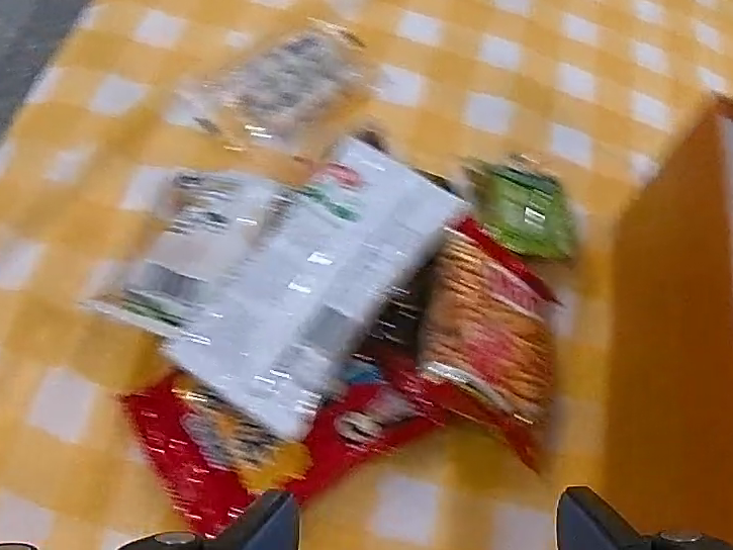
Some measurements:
Compared with the green packet seen at x=522, y=204, is the white printed snack packet seen at x=364, y=222 on the right or the left in the picture?
A. left
B. right
=> A.
Please say whether the white printed snack packet seen at x=364, y=222 is too wide for gripper fingers that open to 11 cm.
A. Yes
B. No
=> B.
